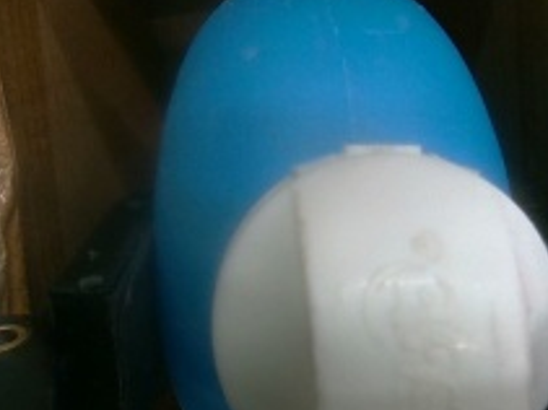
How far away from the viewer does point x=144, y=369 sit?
Point x=144, y=369 sits about 7.9 centimetres away.
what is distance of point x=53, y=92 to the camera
Approximately 10.6 centimetres.
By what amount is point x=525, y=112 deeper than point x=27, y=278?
My estimate is 3.3 centimetres.
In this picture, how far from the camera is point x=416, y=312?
It's 5.2 centimetres away.
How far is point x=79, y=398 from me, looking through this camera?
Estimated at 7.3 centimetres.
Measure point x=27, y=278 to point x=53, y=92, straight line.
Close to 4.7 centimetres.
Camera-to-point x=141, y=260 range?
Somewhere near 7.9 centimetres.
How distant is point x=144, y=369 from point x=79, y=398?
Somewhere around 1.0 centimetres.
